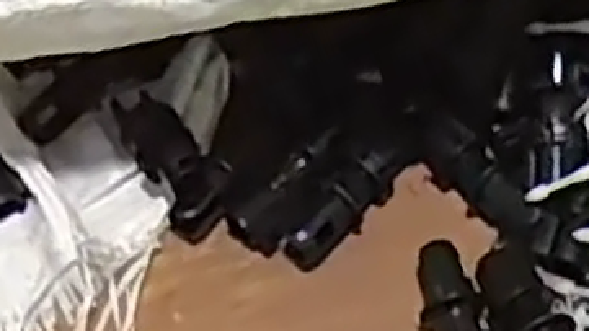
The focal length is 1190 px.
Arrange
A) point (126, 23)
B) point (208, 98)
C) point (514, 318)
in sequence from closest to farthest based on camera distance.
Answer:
1. point (126, 23)
2. point (514, 318)
3. point (208, 98)

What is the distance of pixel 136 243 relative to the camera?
0.477 metres

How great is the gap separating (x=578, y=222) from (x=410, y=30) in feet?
0.341

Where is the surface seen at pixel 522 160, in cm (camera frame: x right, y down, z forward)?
(9.0, -0.2, 46.4)

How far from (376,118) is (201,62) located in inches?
3.06

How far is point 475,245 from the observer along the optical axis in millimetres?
471

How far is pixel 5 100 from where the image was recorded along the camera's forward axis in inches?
19.42

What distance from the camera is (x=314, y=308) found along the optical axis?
0.463 metres

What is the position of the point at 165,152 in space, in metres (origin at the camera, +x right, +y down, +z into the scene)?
(-0.050, -0.005, 0.465)

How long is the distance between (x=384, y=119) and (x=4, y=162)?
154 millimetres

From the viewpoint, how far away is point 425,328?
44.5cm

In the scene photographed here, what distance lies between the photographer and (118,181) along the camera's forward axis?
493 mm

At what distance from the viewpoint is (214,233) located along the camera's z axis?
1.584 ft

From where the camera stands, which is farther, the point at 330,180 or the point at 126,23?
the point at 330,180

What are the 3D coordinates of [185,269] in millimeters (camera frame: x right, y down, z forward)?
(-43, 41, 473)

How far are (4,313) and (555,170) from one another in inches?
8.63

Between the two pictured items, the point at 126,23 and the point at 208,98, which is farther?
the point at 208,98

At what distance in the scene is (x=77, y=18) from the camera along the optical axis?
0.388 metres

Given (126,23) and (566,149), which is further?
(566,149)

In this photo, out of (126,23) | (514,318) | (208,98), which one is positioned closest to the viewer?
(126,23)

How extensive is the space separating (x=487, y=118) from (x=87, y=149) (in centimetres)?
16.6

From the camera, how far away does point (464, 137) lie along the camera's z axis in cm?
48.0

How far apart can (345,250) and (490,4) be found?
0.113 metres
